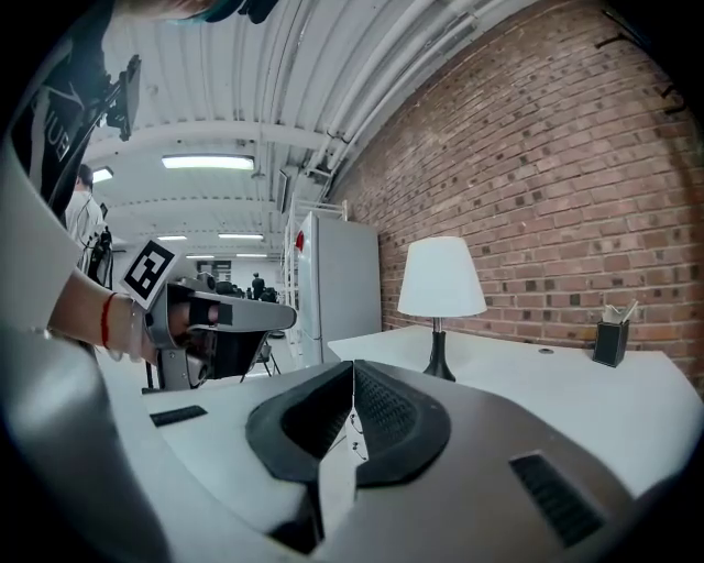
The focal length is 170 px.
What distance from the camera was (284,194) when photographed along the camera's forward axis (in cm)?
242.7

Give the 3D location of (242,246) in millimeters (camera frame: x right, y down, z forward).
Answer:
(-3128, -919, 4143)

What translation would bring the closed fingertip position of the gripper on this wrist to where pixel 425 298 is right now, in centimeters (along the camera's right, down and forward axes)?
(15.4, -1.4, 21.7)

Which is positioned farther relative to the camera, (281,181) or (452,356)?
(281,181)

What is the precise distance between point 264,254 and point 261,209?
5.200 feet

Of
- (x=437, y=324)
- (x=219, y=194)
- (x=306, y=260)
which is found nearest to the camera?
(x=437, y=324)

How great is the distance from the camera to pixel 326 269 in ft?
3.51

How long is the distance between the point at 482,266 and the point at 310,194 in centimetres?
258.3

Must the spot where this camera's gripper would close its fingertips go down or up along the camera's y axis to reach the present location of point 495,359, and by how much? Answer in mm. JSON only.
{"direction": "down", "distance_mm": 213}

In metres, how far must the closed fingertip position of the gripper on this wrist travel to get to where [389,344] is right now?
0.67

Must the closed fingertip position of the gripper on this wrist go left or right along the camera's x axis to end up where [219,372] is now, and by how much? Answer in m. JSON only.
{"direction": "left", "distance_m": 0.153}

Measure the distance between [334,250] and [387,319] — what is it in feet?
2.23

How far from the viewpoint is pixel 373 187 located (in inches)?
56.79

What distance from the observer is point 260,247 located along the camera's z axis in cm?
433.3

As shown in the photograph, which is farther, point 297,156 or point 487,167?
point 297,156

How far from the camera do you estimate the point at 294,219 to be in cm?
152.6

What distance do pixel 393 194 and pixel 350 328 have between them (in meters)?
1.07

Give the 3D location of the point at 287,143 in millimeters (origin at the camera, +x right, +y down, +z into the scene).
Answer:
(-769, -1593, 1549)

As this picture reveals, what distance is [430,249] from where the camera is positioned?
0.33 meters

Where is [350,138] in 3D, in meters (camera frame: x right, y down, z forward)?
(-0.029, -1.404, 1.355)

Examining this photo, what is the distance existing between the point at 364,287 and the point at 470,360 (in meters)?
0.84

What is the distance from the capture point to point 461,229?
2.433 feet

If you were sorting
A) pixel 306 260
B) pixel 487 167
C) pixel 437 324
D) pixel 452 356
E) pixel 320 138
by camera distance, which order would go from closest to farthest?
pixel 437 324, pixel 452 356, pixel 487 167, pixel 306 260, pixel 320 138

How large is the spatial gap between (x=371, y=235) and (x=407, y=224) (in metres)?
0.29

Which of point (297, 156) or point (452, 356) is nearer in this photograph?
point (452, 356)

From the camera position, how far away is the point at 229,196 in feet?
8.86

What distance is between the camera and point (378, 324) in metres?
1.25
